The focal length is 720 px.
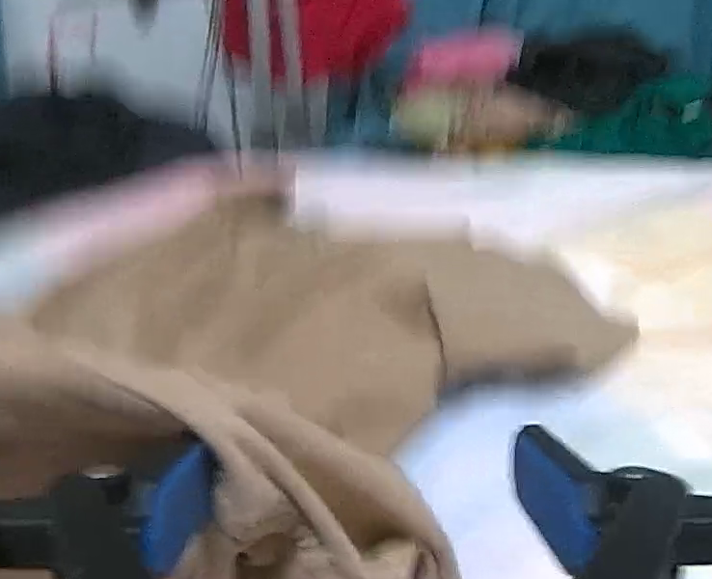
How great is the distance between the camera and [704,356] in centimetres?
43.4

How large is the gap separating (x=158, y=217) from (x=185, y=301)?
19.0cm

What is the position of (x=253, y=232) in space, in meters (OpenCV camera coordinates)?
(-0.080, -0.045, 0.552)

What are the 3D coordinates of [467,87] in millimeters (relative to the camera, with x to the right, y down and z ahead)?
(230, -418, 1433)

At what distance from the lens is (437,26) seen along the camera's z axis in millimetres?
1535

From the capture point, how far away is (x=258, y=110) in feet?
4.36

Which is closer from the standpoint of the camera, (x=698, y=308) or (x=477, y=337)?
(x=477, y=337)

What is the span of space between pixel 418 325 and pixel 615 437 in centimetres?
13.1

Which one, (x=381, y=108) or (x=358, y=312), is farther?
(x=381, y=108)

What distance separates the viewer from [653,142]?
3.921ft

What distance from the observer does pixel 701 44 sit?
1.54 meters

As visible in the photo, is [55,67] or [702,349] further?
[55,67]

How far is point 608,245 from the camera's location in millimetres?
533

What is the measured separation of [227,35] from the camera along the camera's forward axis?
123.4 centimetres

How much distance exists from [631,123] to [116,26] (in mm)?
1299

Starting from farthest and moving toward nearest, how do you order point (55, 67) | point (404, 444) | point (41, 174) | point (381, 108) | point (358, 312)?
point (55, 67)
point (381, 108)
point (41, 174)
point (358, 312)
point (404, 444)

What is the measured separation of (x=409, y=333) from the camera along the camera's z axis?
1.366ft

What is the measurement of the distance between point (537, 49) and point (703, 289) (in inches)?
41.44

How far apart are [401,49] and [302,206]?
3.115 feet

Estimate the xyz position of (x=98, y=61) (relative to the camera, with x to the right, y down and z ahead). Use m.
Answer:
(-0.687, -0.604, 1.756)

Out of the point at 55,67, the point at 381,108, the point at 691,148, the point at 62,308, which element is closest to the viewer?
the point at 62,308

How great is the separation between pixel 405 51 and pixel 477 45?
0.520ft

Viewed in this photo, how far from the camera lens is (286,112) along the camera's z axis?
4.548 feet
